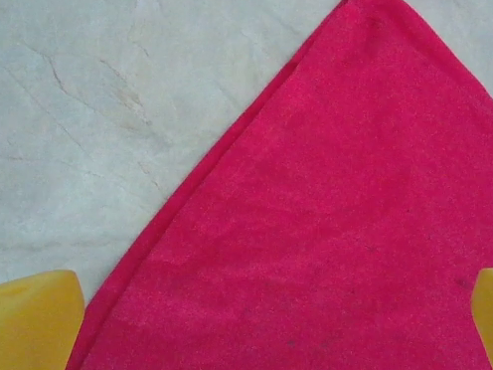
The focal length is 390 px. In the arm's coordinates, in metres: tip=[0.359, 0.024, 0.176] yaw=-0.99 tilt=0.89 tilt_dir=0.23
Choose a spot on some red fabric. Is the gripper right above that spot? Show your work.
Red fabric: pixel (320, 251)
Where the gripper would land: (173, 292)
Error right in the picture ≈ 0.096 m
Error up in the picture ≈ 0.026 m
Picture right, in the arm's axes = (cos(yaw), sin(yaw)) = (cos(-0.99), sin(-0.99)) = (0.549, -0.836)
Picture up, in the arm's axes = (-sin(yaw), cos(yaw)) = (0.836, 0.549)
Move = error right × picture right + error up × picture up = 0.096 × (0.549, -0.836) + 0.026 × (0.836, 0.549) = (0.074, -0.066) m
New position = tip + move = (0.359, 0.024) + (0.074, -0.066) = (0.433, -0.042) m
Length of the move = √(0.074² + (-0.066)²) = 0.099 m
Lined up (within 0.02 m)? 0.099 ≥ 0.02, so no
